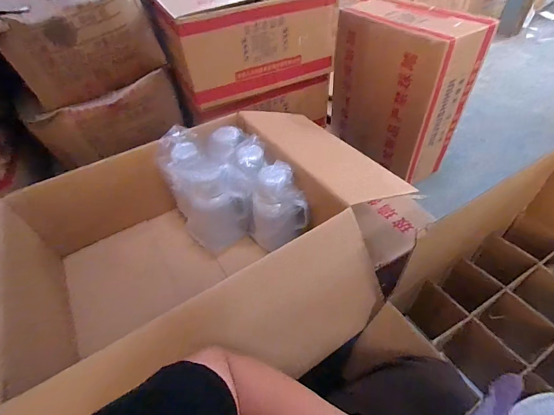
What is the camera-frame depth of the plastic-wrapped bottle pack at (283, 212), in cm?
85.0
